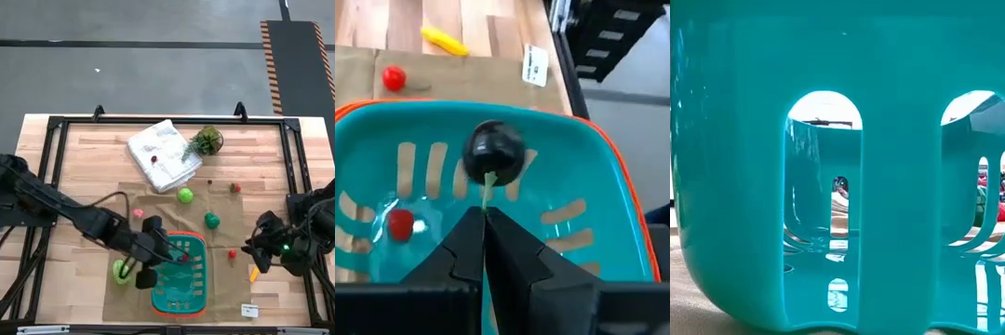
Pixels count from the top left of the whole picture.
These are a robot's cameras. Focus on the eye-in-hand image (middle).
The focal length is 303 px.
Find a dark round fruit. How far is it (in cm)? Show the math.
Pixel: (493, 148)
Edges: (470, 178), (517, 131)
Span in pixels = √((517 - 470)² + (178 - 131)²) = 66 px
Real span ≈ 2.4 cm
Depth = focal length · real span / span in pixels = 303 · 2.4 / 66 = 11.0 cm
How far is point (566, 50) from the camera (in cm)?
41.6
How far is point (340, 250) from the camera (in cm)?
22.1
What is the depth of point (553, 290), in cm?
5.0
